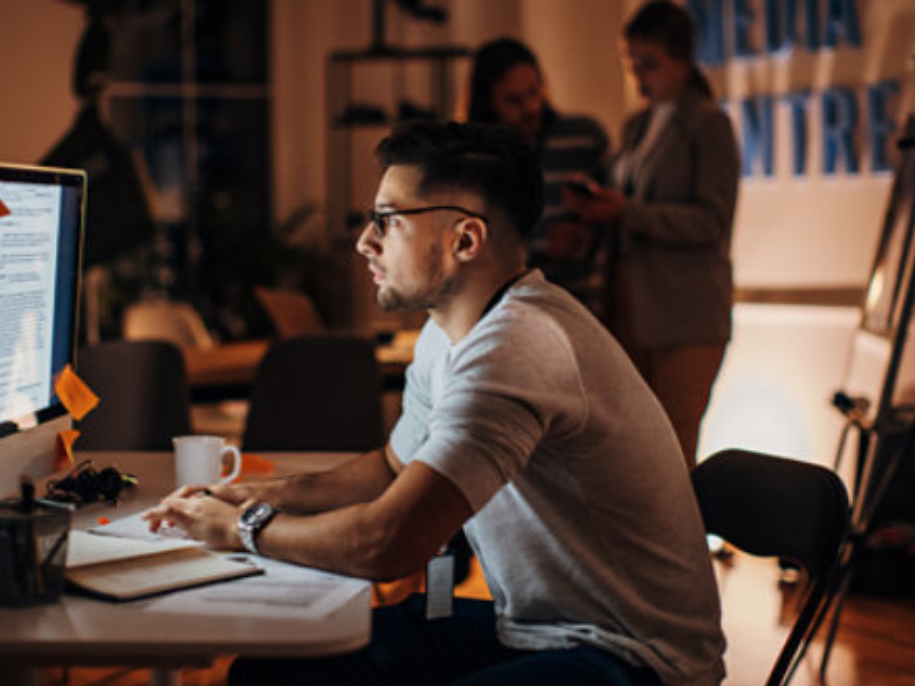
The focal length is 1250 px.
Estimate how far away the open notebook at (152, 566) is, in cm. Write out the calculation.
Endpoints: (72, 554), (263, 572)
Physical size: about 24.5 cm
Size in the image = sqrt((263 - 72)^2 + (572 - 554)^2) = 192 px
Depth = focal length * physical size / size in the image = 1250 * 24.5 / 192 = 159.5 cm
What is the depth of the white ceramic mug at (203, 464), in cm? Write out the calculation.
Endpoints: (173, 461), (241, 461)
Physical size: about 11.6 cm
Size in the image = 241 - 173 = 68 px
Depth = focal length * physical size / size in the image = 1250 * 11.6 / 68 = 213.2 cm
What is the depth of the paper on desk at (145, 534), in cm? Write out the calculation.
Endpoints: (91, 527), (201, 544)
Physical size: about 16.2 cm
Size in the image = sqrt((201 - 91)^2 + (544 - 527)^2) = 111 px
Depth = focal length * physical size / size in the image = 1250 * 16.2 / 111 = 182.4 cm
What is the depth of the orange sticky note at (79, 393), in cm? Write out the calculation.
Endpoints: (56, 376), (90, 412)
Physical size: about 7.7 cm
Size in the image = sqrt((90 - 56)^2 + (412 - 376)^2) = 50 px
Depth = focal length * physical size / size in the image = 1250 * 7.7 / 50 = 192.5 cm
